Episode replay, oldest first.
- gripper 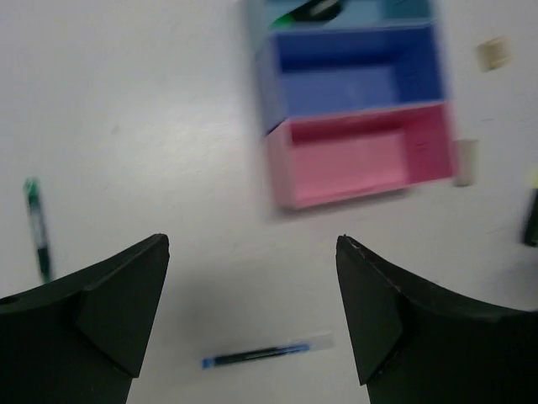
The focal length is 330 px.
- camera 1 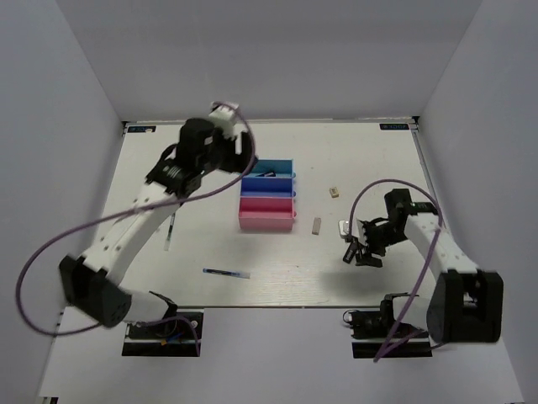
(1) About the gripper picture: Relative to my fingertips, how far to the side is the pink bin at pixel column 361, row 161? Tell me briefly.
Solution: It comes to 4.5in right.
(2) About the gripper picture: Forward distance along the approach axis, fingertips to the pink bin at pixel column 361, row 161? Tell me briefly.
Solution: About 7.4in, forward only.
